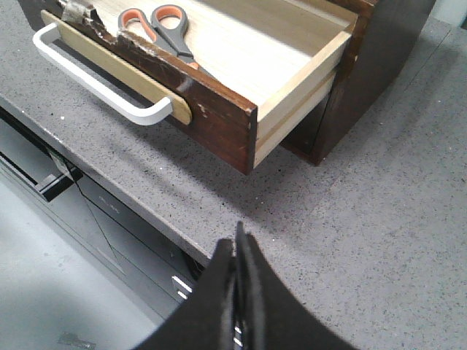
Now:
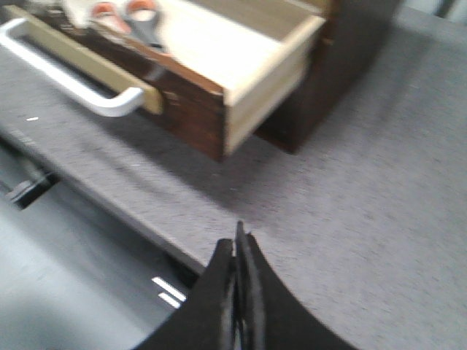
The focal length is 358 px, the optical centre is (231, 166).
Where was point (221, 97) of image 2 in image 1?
[253, 114]
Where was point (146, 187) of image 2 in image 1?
[169, 191]
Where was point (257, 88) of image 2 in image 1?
[287, 104]
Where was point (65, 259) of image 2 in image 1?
[84, 249]
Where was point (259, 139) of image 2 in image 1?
[283, 149]
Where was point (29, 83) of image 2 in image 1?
[60, 82]
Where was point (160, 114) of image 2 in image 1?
[188, 124]
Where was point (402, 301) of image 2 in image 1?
[422, 324]
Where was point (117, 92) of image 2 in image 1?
[148, 100]
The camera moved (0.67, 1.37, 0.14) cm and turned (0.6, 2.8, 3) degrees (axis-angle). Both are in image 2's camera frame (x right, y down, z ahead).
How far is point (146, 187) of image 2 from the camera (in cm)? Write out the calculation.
Same point in image 1: (169, 191)
Lens distortion: small
Without the rotation = (169, 191) rotated by (-0.6, -2.8, -3) degrees = (152, 199)
Shift in y = 199 - 187 = 12 px
Pixels from centre = 199 - 166 = 33 px
Depth = (focal length * move down - pixels from centre * move ahead) / shift = (358 * 1.37 - 33 * 0.14) / 12 = (490.46 - 4.62) / 12 = 485.84 / 12 = 40.5 cm
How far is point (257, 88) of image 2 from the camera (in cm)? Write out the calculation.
Same point in image 1: (287, 104)
Lens distortion: small
Without the rotation = (287, 104) rotated by (-0.6, -2.8, -3) degrees = (266, 106)
Shift in y = 106 - 88 = 18 px
Pixels from centre = 106 - 166 = -60 px
Depth = (focal length * move down - pixels from centre * move ahead) / shift = (358 * 1.37 - (-60) * 0.14) / 18 = (490.46 - (-8.4)) / 18 = 498.86 / 18 = 27.7 cm
